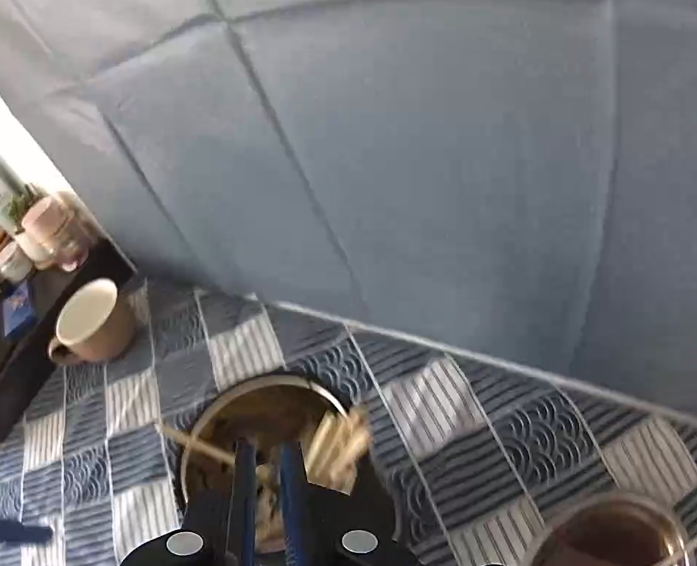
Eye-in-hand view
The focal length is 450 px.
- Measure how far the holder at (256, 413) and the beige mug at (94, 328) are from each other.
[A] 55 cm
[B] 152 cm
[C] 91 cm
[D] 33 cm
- D
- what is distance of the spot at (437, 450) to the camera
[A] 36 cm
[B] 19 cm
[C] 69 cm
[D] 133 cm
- A
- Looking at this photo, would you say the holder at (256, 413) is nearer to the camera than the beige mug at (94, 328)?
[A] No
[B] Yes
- B
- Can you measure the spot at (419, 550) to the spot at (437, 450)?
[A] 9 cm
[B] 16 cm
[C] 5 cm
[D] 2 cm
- A
